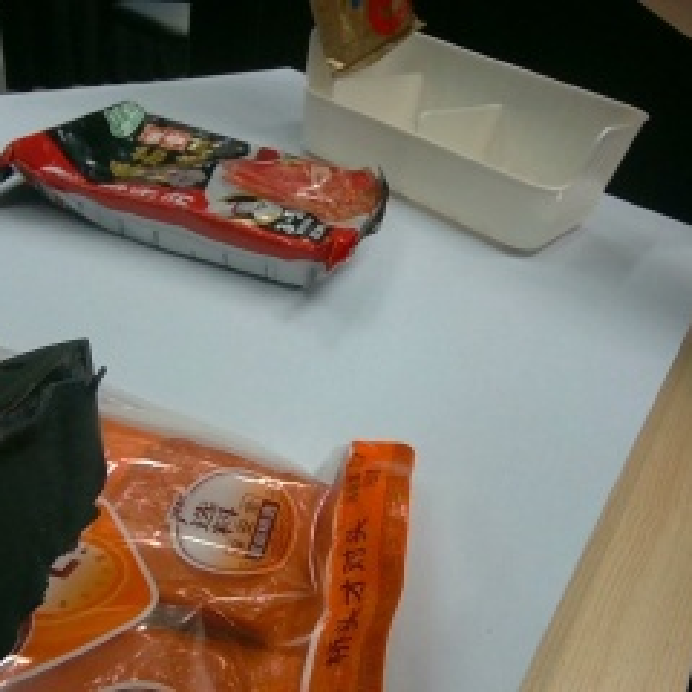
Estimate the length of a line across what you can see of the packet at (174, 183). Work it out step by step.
Real size ≈ 19.2 cm
Edge pixels: (18, 141), (365, 236)
Apparent size = √((365 − 18)² + (236 − 141)²) = 360 px
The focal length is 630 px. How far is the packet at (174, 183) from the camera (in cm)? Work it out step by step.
Distance = focal length × real size / apparent size = 630 × 19.2 / 360 = 33.6 cm
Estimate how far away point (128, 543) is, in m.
0.160
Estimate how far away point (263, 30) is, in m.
1.360
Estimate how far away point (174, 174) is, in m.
0.365
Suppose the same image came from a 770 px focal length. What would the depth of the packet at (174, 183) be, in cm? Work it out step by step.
Distance = focal length × real size / apparent size = 770 × 19.2 / 360 = 41.1 cm
